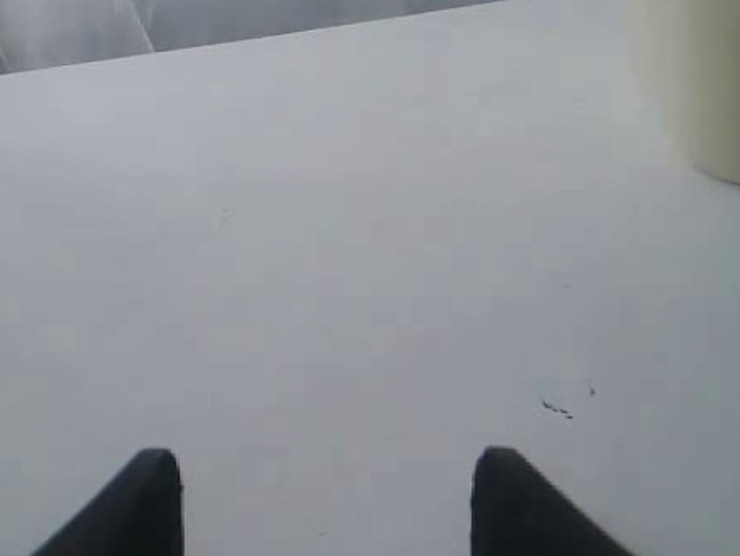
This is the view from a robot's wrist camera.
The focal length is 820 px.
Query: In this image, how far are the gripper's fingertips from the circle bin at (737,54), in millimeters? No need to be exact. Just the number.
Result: 323
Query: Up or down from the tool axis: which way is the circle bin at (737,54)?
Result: up
